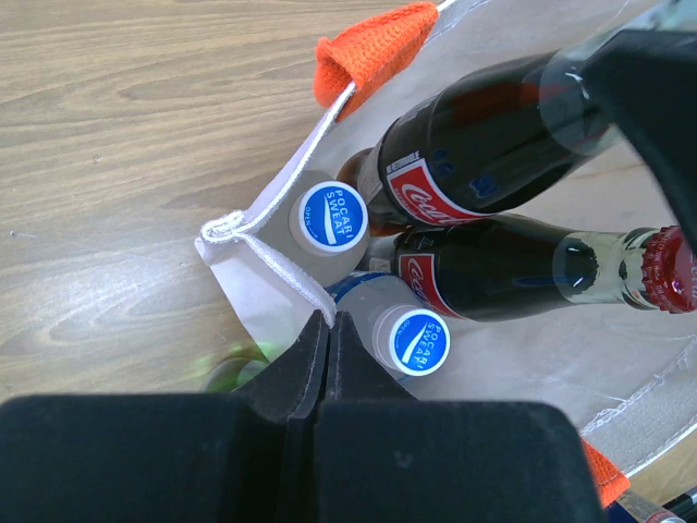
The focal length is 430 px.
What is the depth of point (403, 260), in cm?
26.0
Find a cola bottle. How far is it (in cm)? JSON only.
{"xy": [499, 267], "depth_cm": 19.6}
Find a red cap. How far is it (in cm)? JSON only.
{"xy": [669, 269], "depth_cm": 12.9}
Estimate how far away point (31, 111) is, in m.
0.319
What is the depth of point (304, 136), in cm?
38.1
